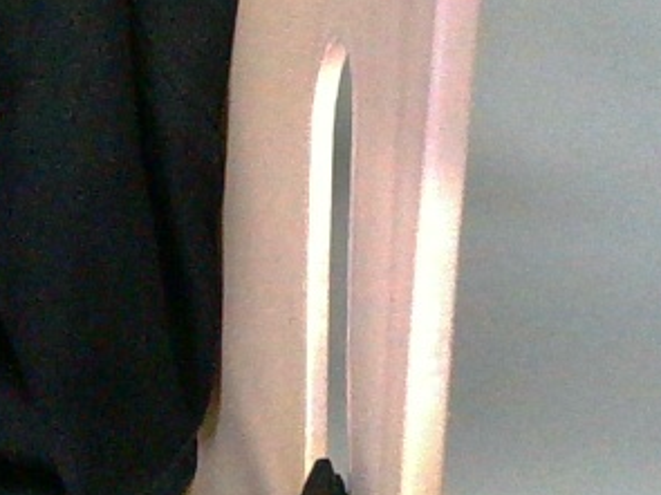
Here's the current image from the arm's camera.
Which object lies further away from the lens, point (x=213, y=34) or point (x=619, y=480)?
point (x=619, y=480)
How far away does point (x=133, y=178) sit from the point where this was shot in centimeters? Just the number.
18.8
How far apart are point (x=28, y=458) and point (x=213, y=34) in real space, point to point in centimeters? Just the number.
10.4
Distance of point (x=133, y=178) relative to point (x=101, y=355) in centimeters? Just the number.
3.9
